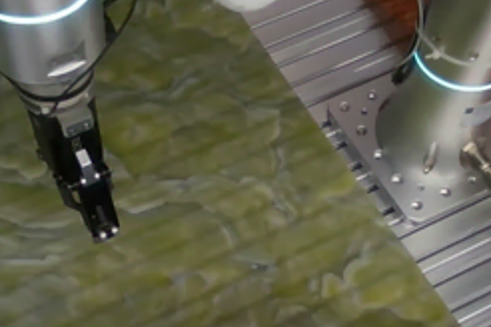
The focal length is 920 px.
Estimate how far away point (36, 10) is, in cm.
66.7
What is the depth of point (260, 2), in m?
0.657
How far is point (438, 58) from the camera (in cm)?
106.4
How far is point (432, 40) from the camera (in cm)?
105.5
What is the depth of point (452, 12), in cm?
100.4
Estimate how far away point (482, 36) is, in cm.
100.7
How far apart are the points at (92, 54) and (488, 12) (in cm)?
46.2
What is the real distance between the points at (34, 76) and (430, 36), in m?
0.517
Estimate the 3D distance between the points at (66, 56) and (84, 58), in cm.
2.0
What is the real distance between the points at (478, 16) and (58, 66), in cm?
49.1
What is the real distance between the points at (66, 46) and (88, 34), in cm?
2.2
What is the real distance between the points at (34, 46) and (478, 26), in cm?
52.0
